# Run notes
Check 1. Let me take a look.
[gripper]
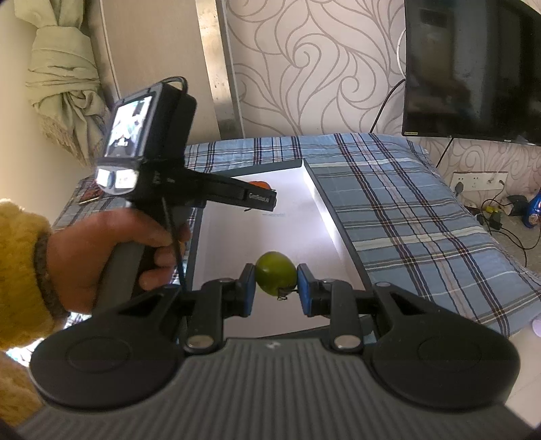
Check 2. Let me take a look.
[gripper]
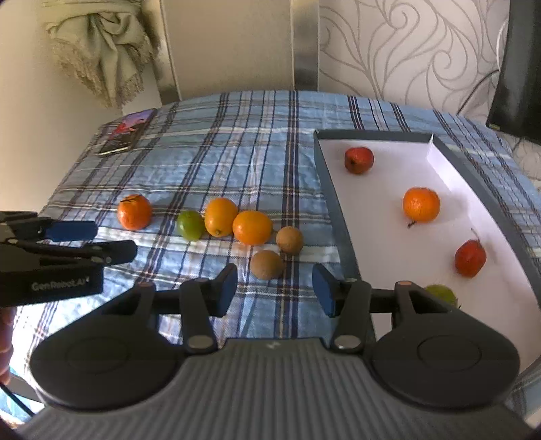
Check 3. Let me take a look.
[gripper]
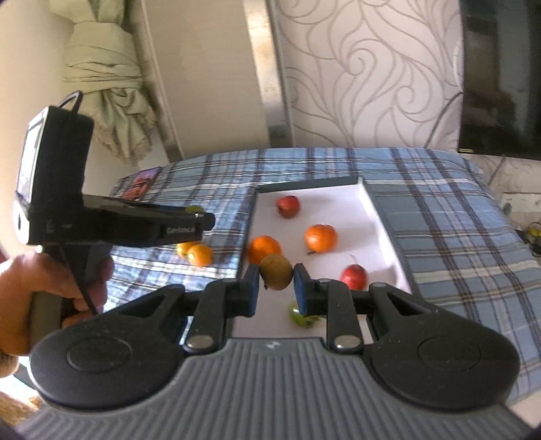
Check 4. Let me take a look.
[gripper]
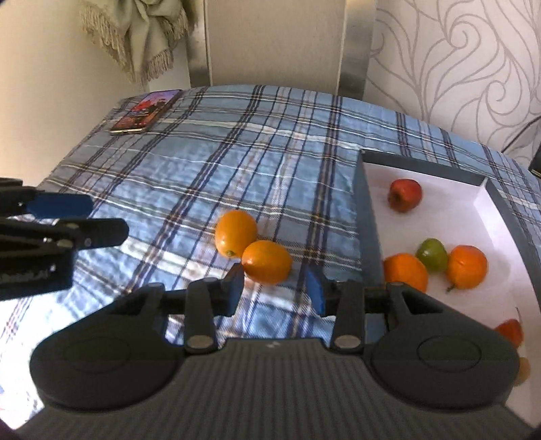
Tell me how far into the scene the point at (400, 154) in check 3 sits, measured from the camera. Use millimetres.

approximately 488mm

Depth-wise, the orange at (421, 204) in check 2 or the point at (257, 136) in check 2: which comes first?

the orange at (421, 204) in check 2

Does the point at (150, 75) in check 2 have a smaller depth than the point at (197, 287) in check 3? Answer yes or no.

no

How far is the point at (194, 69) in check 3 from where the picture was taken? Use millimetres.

approximately 566mm

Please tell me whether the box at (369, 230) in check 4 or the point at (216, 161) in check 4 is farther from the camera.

the point at (216, 161) in check 4

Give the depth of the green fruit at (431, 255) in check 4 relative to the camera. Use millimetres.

approximately 163mm

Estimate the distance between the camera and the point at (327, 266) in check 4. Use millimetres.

approximately 185mm

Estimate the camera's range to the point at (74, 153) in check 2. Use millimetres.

approximately 454mm

